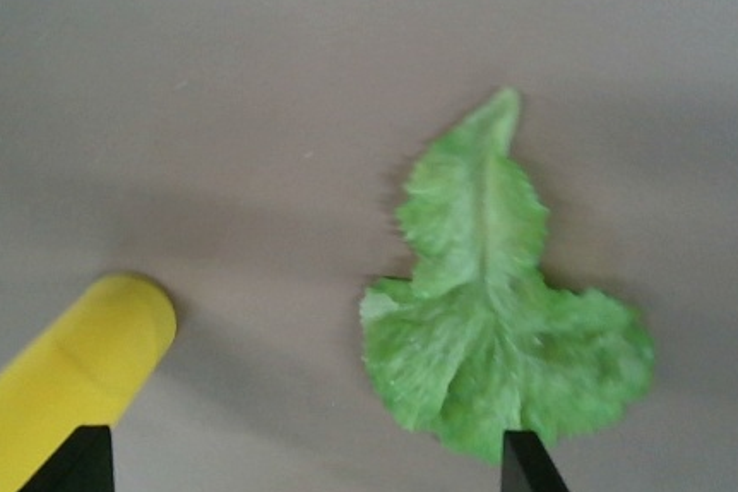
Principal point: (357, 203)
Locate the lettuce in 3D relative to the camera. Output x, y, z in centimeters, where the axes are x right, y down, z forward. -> (5.9, 4.2, 27.5)
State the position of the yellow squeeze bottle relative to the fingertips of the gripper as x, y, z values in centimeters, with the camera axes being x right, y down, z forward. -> (-9.9, 1.2, 5.7)
